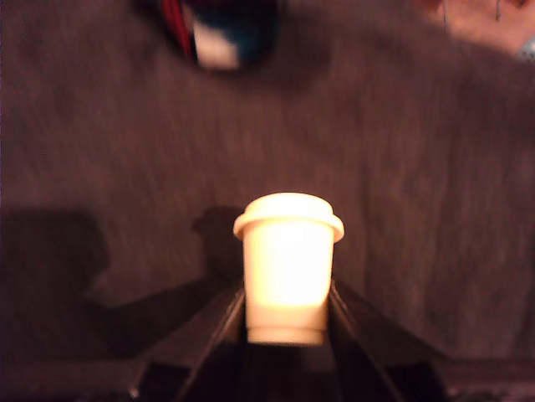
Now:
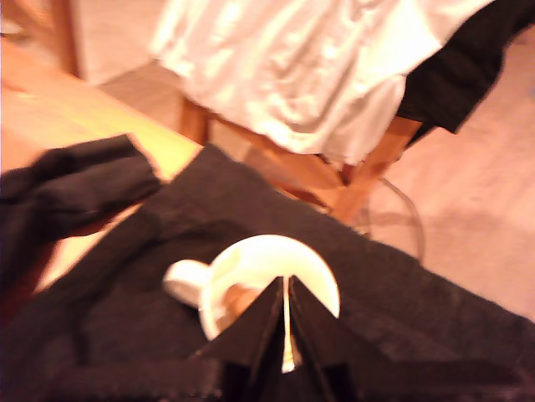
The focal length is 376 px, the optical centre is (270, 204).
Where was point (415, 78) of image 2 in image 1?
out of view
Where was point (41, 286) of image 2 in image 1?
out of view
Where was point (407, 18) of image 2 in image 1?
out of view
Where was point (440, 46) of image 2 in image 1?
out of view
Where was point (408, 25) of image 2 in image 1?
out of view
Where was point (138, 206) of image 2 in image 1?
out of view
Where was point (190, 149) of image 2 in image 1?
out of view
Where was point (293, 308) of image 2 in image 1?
on the gripper
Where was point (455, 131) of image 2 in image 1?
out of view
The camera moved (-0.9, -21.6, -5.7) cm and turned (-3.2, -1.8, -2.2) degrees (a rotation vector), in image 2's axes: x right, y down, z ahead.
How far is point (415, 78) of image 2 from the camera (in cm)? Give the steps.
Match in image 1: out of view, so can't triangulate
Depth by eye ≈ 35.7 cm
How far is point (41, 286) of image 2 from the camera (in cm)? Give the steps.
Match in image 1: out of view, so can't triangulate
Depth by eye ≈ 28.5 cm
